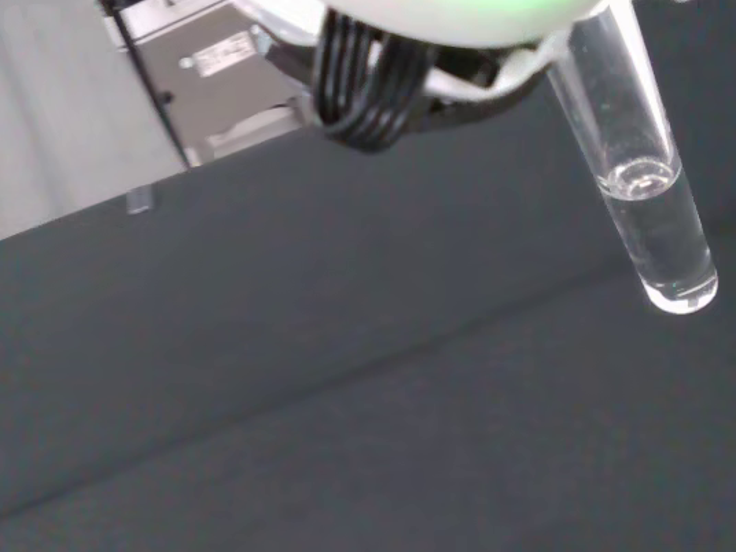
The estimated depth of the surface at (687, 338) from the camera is 20.4 inches.
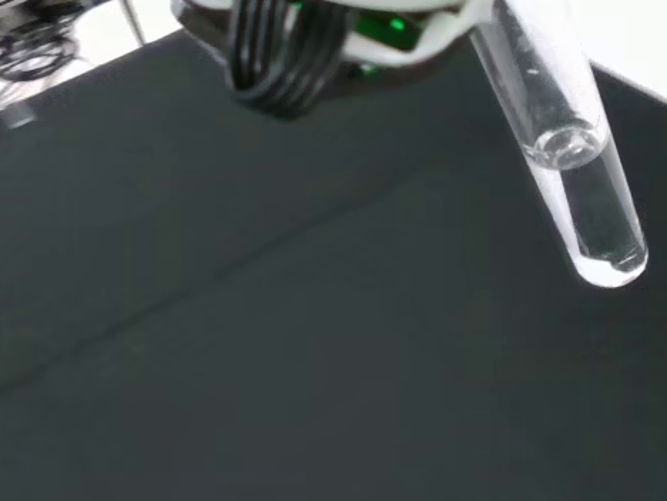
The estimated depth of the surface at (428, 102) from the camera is 28.3 inches.
